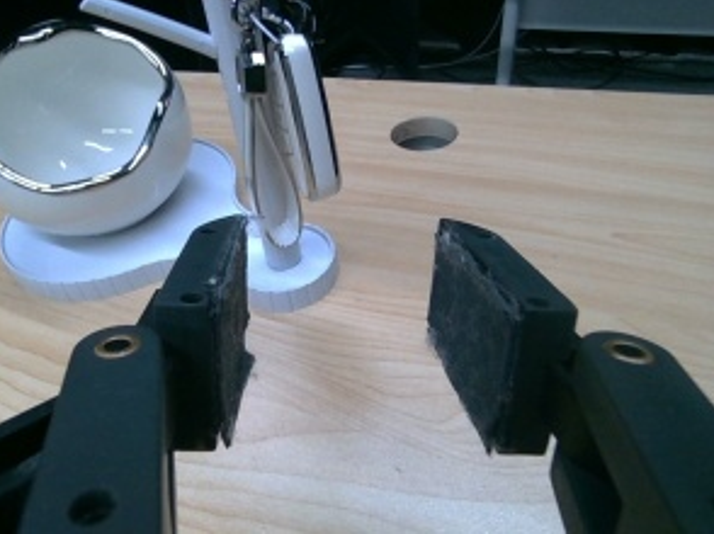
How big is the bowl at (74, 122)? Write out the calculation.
Actual span ≈ 13.0 cm
Edges: (1, 53), (155, 207)
Span in pixels = √((155 − 1)² + (207 − 53)²) = 218 px
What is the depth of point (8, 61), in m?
0.315
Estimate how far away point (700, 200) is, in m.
0.298
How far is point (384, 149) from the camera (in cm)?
39.0
